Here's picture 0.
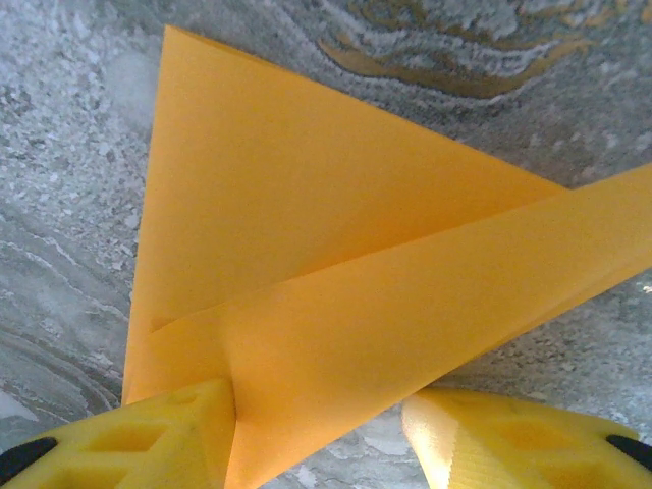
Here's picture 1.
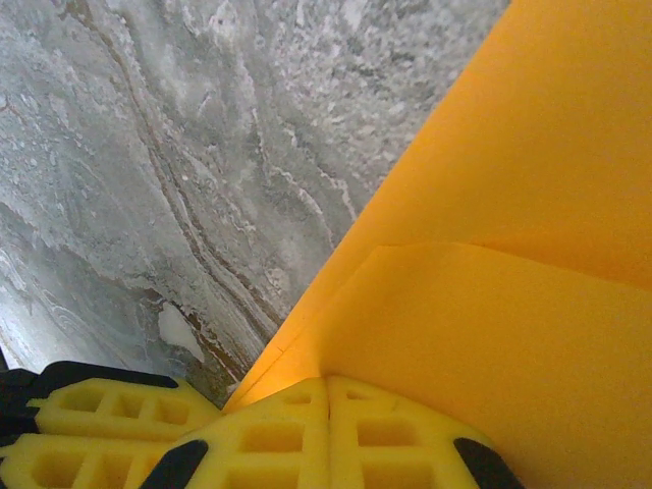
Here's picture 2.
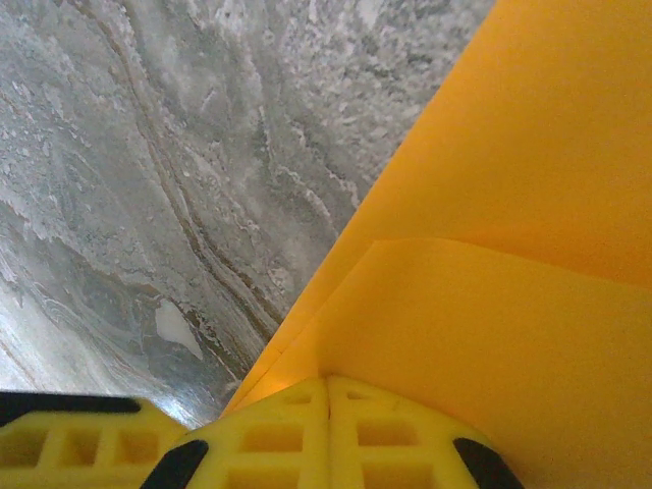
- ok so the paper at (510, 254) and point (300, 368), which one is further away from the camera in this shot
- Point (300, 368).
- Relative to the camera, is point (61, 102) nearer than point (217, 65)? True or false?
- False.
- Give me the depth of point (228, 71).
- 7.7 centimeters.
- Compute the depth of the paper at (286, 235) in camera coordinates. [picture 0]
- 7.3 centimeters.
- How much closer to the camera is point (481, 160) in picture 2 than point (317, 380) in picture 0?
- 2.8 centimeters.
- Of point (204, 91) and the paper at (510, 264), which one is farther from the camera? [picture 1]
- Point (204, 91).
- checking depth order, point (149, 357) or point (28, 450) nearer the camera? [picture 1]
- Point (28, 450).
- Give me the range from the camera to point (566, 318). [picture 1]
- 5.5 centimeters.
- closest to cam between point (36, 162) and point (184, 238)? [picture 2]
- Point (184, 238).
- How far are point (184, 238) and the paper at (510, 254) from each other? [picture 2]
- 7.9 centimeters.
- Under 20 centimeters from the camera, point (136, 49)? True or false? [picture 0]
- True.
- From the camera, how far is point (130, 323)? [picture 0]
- 9.7 centimeters.
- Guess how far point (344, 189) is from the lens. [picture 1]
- 7.3 centimeters.
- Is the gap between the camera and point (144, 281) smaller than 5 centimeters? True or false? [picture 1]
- False.
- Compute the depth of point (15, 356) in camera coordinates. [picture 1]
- 25.8 centimeters.
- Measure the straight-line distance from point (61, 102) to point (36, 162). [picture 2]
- 3.5 centimeters.
